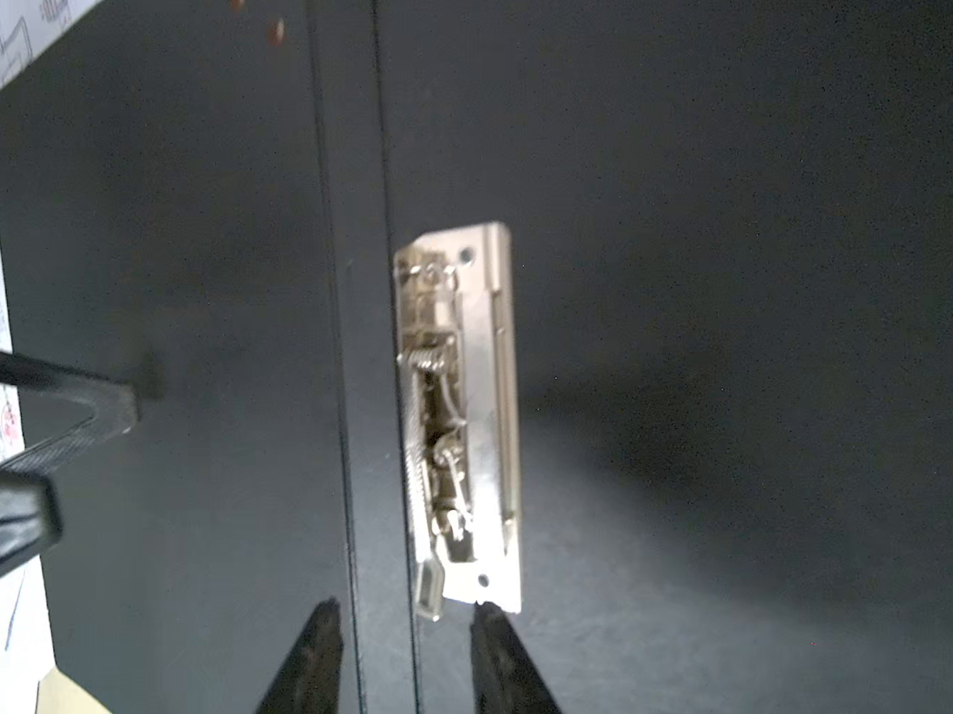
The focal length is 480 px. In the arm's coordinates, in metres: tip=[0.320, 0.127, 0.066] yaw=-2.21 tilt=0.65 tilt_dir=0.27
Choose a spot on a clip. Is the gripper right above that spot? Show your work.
Clip: at (460, 415)
Spot straight below the gripper: (489, 539)
Error right in the picture ~ -0.009 m
Error up in the picture ~ 0.033 m
Picture right, in the arm's axes = (cos(yaw), sin(yaw)) = (cos(-2.21), sin(-2.21)) = (-0.597, -0.803)
Picture up, in the arm's axes = (-sin(yaw), cos(yaw)) = (0.803, -0.597)
Move = error right * picture right + error up * picture up = -0.009 * (-0.597, -0.803) + 0.033 * (0.803, -0.597) = (0.032, -0.012) m
Target = tip + move = (0.320, 0.127) + (0.032, -0.012) = (0.352, 0.115) m
Length of the move = sqrt(0.032**2 + (-0.012)**2) = 0.034 m
Lined up (within 0.02 m)? 0.034 >= 0.02, so no
